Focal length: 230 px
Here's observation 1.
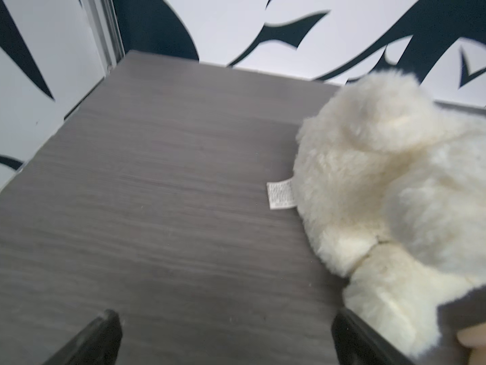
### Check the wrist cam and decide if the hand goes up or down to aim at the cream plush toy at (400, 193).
up

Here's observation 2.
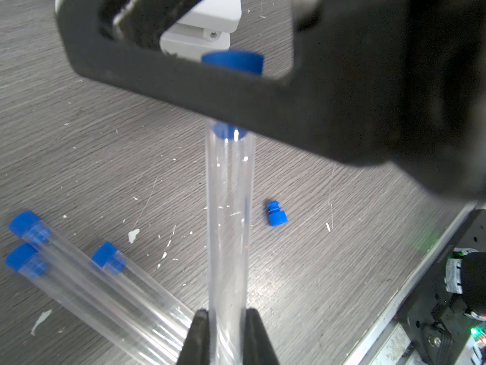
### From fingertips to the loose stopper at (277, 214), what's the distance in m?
0.127 m

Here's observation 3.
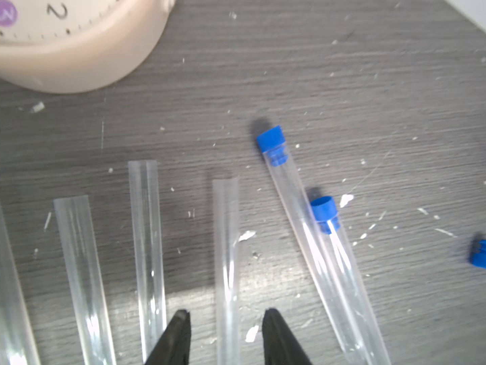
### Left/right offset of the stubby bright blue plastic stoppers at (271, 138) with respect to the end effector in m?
right by 0.031 m

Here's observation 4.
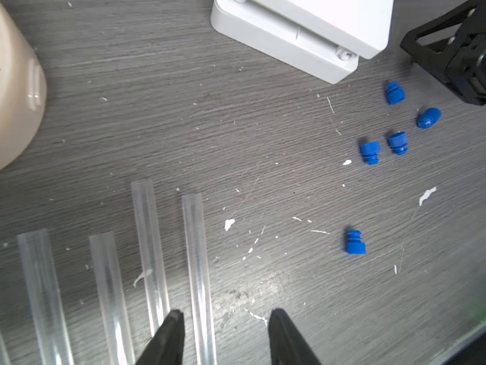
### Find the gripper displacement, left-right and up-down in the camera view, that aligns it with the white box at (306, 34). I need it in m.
right by 0.075 m, up by 0.117 m

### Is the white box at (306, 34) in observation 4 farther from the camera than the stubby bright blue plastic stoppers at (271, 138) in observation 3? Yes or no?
yes

